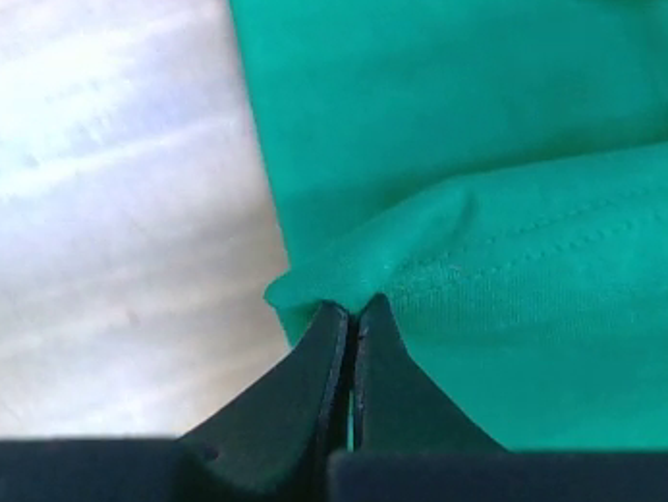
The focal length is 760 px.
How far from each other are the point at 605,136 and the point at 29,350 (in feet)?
0.636

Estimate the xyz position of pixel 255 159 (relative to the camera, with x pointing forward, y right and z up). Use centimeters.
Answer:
(23.6, -2.4, 2.9)

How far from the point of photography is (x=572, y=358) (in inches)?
9.06

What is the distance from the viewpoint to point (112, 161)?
23.3cm

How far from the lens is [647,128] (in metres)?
0.237

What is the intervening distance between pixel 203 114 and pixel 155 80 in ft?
0.057

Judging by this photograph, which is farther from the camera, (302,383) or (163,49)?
(163,49)

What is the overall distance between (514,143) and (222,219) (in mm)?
95

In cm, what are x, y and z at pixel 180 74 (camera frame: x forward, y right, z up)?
(22.9, -4.6, 5.3)

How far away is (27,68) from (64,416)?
10.8 centimetres

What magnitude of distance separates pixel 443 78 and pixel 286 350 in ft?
0.330

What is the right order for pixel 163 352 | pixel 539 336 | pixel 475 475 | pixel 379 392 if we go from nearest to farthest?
pixel 475 475
pixel 379 392
pixel 539 336
pixel 163 352

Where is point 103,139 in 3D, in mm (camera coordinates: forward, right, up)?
(231, -69, 34)

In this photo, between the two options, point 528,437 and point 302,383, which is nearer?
point 302,383

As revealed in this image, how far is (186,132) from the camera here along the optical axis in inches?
9.15

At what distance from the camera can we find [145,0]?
0.223m

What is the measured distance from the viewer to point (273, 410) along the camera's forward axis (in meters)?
0.090

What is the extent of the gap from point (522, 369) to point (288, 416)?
0.157 meters

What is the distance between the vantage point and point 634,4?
23.1 centimetres

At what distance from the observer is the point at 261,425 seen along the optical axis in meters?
0.085

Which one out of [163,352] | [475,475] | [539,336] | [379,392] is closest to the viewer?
[475,475]

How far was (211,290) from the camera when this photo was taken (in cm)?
24.4

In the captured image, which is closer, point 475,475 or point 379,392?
point 475,475
